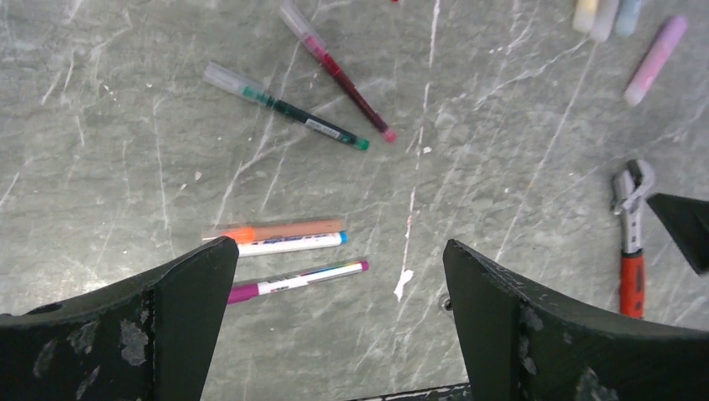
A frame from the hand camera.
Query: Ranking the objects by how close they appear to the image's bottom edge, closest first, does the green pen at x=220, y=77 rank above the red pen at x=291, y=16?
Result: yes
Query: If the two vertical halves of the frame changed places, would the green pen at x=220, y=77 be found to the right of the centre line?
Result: yes
